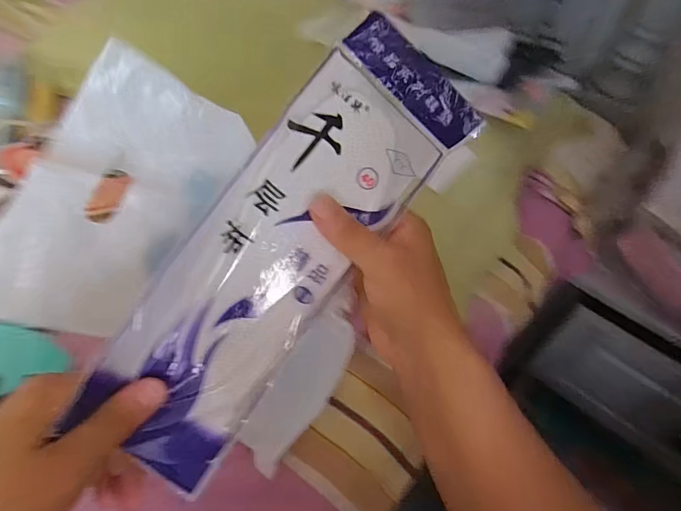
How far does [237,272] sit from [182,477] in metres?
0.115

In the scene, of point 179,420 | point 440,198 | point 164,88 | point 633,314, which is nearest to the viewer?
point 179,420

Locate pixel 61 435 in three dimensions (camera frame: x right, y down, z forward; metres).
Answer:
(-0.131, 0.083, 0.199)

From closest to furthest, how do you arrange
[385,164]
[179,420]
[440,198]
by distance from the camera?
[179,420] → [385,164] → [440,198]

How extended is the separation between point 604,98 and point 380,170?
0.615m

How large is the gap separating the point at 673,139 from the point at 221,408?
579 mm

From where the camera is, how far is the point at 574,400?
0.602m

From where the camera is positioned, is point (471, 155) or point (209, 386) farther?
point (471, 155)

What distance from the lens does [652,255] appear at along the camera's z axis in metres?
0.441

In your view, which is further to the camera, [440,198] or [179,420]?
[440,198]

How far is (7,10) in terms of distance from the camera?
71.3 centimetres

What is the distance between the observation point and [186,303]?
0.762ft

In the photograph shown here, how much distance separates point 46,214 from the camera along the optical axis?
0.272 m

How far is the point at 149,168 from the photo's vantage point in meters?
0.310

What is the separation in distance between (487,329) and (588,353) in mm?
196

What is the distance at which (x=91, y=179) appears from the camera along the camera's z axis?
0.287 meters

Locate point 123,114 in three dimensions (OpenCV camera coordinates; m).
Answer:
(-0.153, -0.099, 0.285)

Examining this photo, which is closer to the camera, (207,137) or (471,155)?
(207,137)

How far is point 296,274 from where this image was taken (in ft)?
0.825

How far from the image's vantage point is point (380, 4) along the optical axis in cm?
71.3

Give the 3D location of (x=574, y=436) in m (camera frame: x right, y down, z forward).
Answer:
(0.366, 0.282, 0.684)

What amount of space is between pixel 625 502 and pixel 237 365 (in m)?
0.673

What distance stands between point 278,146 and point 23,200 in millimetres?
169
